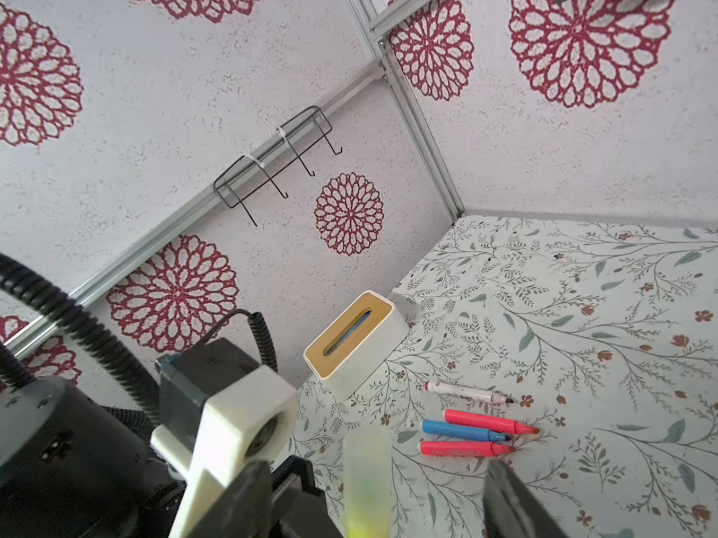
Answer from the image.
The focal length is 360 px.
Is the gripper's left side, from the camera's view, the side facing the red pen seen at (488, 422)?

No

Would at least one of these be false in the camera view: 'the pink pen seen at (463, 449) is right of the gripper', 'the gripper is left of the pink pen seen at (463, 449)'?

No

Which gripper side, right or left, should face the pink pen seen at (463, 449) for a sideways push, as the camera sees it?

Right

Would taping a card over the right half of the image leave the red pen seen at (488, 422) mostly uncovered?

No

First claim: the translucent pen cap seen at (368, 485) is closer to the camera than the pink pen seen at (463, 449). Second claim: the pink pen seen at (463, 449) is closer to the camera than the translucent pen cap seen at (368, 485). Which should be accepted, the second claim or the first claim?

The first claim

